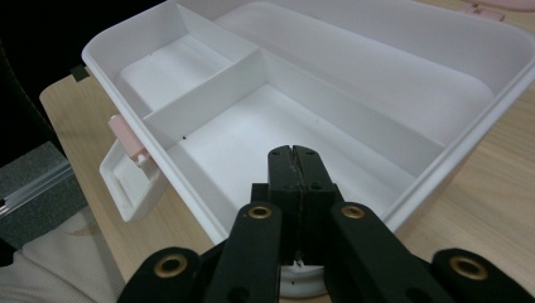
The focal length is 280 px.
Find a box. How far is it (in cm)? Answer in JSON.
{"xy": [377, 81], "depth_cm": 14.7}
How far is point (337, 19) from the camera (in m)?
0.189
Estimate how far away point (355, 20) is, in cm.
17.9
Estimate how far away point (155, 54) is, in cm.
21.2
